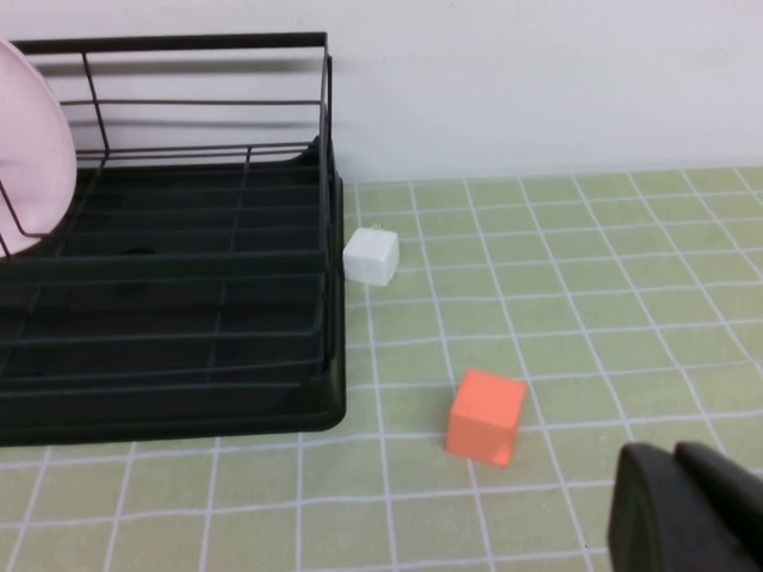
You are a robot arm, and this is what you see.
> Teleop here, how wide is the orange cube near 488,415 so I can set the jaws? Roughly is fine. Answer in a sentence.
For the orange cube near 488,415, the width is 4 cm.
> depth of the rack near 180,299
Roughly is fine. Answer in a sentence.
The picture puts the rack near 180,299 at a depth of 48 cm.
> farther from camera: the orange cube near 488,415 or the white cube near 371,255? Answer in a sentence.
From the camera's viewpoint, the farther of the orange cube near 488,415 and the white cube near 371,255 is the white cube.
